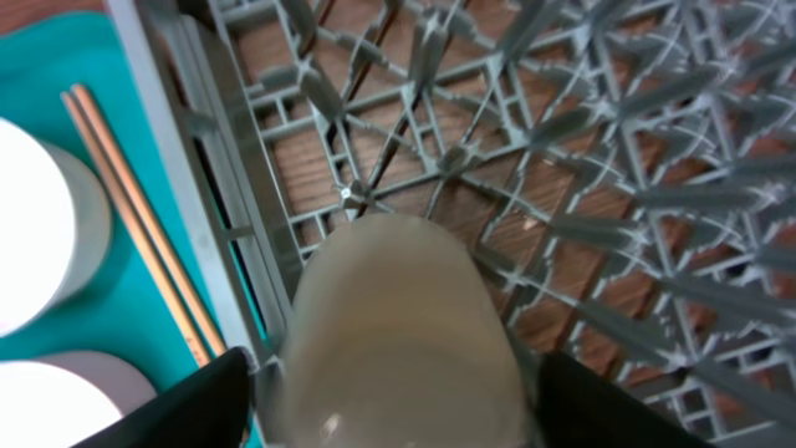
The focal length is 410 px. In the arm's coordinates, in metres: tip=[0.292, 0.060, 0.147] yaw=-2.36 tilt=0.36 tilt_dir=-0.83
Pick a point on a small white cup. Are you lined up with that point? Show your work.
Small white cup: at (397, 335)
Spot straight below the gripper: (393, 370)
Offset right in the picture: about 0.001 m
Offset up in the picture: about 0.014 m
Picture right, in the arm's axes = (cos(yaw), sin(yaw)) = (cos(-2.36), sin(-2.36)) = (-0.710, -0.704)
Picture up, in the arm's axes = (-sin(yaw), cos(yaw)) = (0.704, -0.710)
Move = offset right * picture right + offset up * picture up = 0.001 * (-0.710, -0.704) + 0.014 * (0.704, -0.710) = (0.009, -0.011) m
New position = tip + move = (0.292, 0.060) + (0.009, -0.011) = (0.301, 0.049) m
Length of the move = sqrt(0.009^2 + (-0.011)^2) = 0.014 m
Lined up (within 0.02 m)? 0.014 < 0.02, so yes
